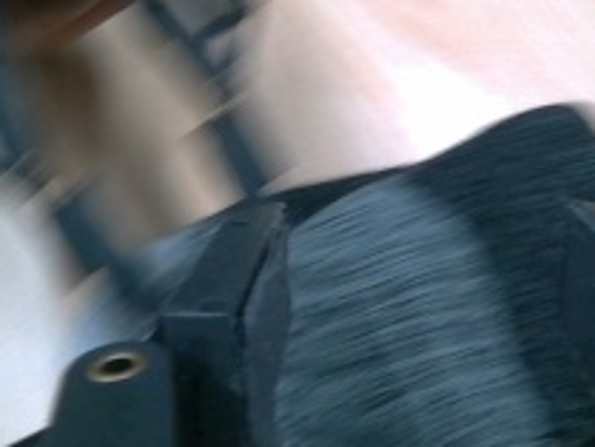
- From where this photo was taken, how far away is pixel (468,197)? Report lengths in inches.
= 6.2
- So is pixel (567,189) further from the camera than 10 inches, would you say?
= No.
- Estimate the camera's range to pixel (123,200). Report lengths in inches.
= 8.9
- Tell me whether pixel (237,246) is closer to the camera than pixel (436,44).
= Yes.
- How much distance separates the camera from pixel (513,152)? Report lengths in inches.
= 6.4
- Using depth, how far is pixel (468,197) from pixel (567,189)? Report lengths in inches.
= 1.1
- how far away is pixel (542,214) from the camera in this shot
Report lengths in inches.
= 6.0
- Next, the distance between pixel (237,246) and pixel (542,214). Report lengths in inches.
= 3.8
